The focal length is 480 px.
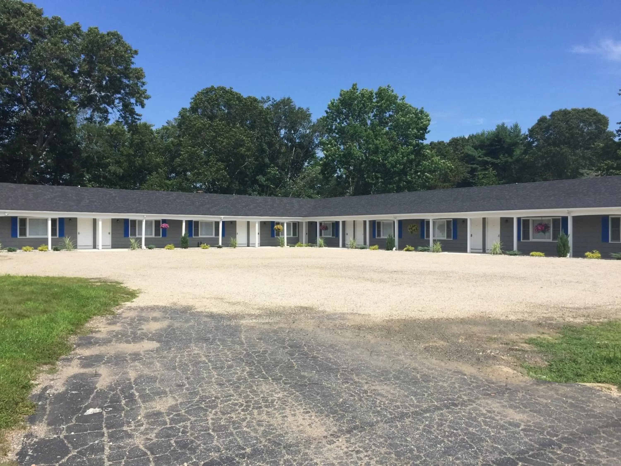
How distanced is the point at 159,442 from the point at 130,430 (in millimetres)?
349

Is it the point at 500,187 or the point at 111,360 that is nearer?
the point at 111,360

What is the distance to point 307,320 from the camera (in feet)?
25.3

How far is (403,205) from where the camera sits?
102 feet

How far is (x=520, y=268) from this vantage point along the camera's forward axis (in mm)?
16641

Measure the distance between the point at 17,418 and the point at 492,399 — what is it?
4.07 m

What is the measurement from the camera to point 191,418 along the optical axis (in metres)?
3.92

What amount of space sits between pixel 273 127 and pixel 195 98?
944 centimetres

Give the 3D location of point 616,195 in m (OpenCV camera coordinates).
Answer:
(14.31, -1.77, 22.22)

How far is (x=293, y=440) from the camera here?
353 centimetres

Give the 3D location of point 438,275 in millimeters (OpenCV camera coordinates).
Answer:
(3881, 1285, 14422)

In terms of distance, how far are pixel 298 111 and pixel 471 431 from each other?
54.3 m

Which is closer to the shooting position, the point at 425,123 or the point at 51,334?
the point at 51,334

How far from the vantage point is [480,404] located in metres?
4.21

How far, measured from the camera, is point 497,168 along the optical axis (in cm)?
5325

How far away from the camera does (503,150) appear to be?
53312 mm

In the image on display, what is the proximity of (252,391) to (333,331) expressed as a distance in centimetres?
259

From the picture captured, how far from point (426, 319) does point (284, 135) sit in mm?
50452

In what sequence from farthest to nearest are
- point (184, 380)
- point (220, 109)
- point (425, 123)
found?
point (220, 109), point (425, 123), point (184, 380)

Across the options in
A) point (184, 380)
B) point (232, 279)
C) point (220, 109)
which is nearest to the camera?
point (184, 380)

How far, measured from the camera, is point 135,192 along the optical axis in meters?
32.7

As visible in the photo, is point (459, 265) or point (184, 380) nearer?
point (184, 380)

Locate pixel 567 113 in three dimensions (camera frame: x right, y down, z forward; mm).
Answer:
(31158, -14517, 57688)
